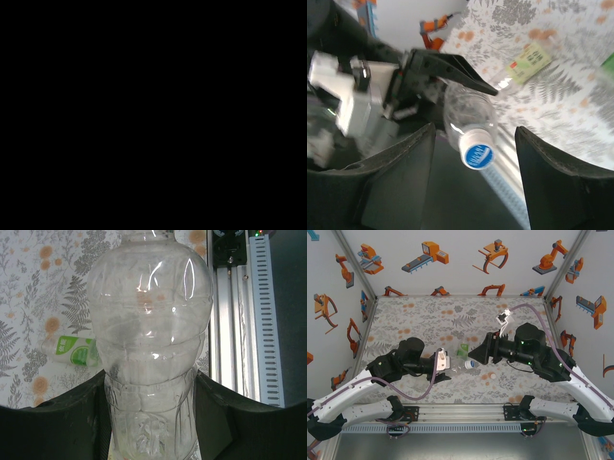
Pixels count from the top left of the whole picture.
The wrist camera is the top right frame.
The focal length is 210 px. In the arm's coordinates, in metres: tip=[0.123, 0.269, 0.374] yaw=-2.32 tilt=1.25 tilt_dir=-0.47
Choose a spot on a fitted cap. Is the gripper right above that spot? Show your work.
Fitted cap: pixel (477, 155)
Spot straight below the gripper: (590, 150)
Error right in the image ≈ -0.019 m
Error up in the image ≈ -0.018 m
Image right, in the arm's axes = (cos(yaw), sin(yaw)) = (cos(-2.32), sin(-2.32)) = (-0.681, -0.732)
Image up, in the arm's axes = (-sin(yaw), cos(yaw)) = (0.732, -0.681)
Move = error right × image right + error up × image up = -0.019 × (-0.681, -0.732) + (-0.018) × (0.732, -0.681) = (0.000, 0.026) m
New position = tip + move = (0.123, 0.269) + (0.000, 0.026) = (0.123, 0.295) m
Length of the move = √(0.000² + 0.026²) = 0.026 m
Lined up (within 0.02 m)? 0.026 ≥ 0.02, so no
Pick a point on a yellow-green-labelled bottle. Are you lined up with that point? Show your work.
Yellow-green-labelled bottle: pixel (527, 61)
Spot straight below the gripper: (590, 150)
Error right in the image ≈ -0.097 m
Error up in the image ≈ 0.207 m
Image right, in the arm's axes = (cos(yaw), sin(yaw)) = (cos(-2.32), sin(-2.32)) = (-0.681, -0.732)
Image up, in the arm's axes = (-sin(yaw), cos(yaw)) = (0.732, -0.681)
Move = error right × image right + error up × image up = -0.097 × (-0.681, -0.732) + 0.207 × (0.732, -0.681) = (0.218, -0.070) m
New position = tip + move = (0.123, 0.269) + (0.218, -0.070) = (0.341, 0.199) m
Length of the move = √(0.218² + (-0.070)²) = 0.229 m
Lined up (within 0.02 m)? 0.229 ≥ 0.02, so no
